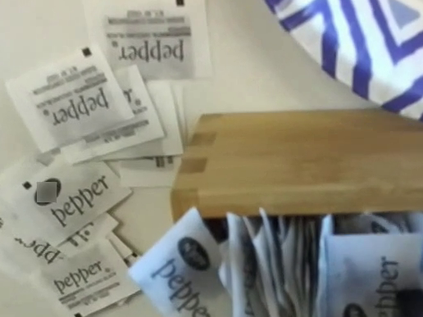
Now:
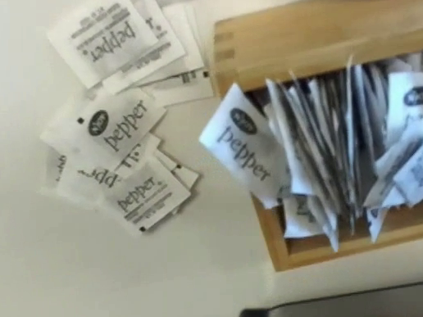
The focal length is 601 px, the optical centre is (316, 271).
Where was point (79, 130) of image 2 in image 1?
[24, 196]
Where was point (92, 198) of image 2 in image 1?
[25, 271]
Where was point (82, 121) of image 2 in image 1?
[29, 186]
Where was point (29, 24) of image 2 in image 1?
out of view
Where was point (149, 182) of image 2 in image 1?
[95, 266]
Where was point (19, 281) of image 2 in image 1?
out of view
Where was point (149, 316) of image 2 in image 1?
out of view
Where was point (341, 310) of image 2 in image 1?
out of view
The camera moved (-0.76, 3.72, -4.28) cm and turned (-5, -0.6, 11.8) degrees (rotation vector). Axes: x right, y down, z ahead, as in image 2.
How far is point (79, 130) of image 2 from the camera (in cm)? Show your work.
Same point in image 1: (24, 196)
Lens distortion: small
With the camera's turn undone = (24, 196) rotated by (5, 0.6, -11.8) degrees = (14, 204)
Shift in y = 204 − 130 = 74 px
Pixels from centre = 204 − 271 = -67 px
Depth = (focal length × move down − pixels from centre × move ahead) / shift = (601 × 3.72 − (-67) × (-4.28)) / 74 = (2235.72 − 286.76) / 74 = 1948.96 / 74 = 26.3 cm
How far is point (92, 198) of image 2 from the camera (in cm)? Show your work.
Same point in image 1: (25, 271)
Lens distortion: small
With the camera's turn undone = (25, 271) rotated by (5, 0.6, -11.8) degrees = (34, 278)
Shift in y = 278 − 198 = 80 px
Pixels from centre = 278 − 271 = 7 px
Depth = (focal length × move down − pixels from centre × move ahead) / shift = (601 × 3.72 − 7 × (-4.28)) / 80 = (2235.72 − (-29.96)) / 80 = 2265.68 / 80 = 28.3 cm
